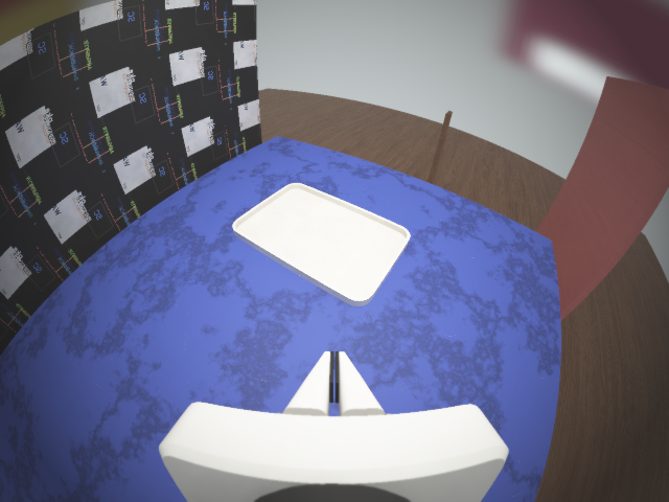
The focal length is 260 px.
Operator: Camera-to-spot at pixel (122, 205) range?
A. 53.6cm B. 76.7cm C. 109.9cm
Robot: A. 53.6cm
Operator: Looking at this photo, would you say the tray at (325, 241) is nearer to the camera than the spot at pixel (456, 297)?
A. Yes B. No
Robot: B. No
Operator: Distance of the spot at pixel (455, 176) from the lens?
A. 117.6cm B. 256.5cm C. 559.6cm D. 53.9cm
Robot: B. 256.5cm
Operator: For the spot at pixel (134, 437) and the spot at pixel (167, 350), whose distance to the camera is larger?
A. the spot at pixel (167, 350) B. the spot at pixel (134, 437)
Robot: A. the spot at pixel (167, 350)
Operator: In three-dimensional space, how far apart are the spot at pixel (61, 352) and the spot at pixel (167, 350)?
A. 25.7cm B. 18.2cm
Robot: A. 25.7cm
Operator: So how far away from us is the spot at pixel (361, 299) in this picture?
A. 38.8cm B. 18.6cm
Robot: A. 38.8cm
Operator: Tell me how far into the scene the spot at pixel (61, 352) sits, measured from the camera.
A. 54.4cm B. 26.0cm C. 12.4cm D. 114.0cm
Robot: B. 26.0cm
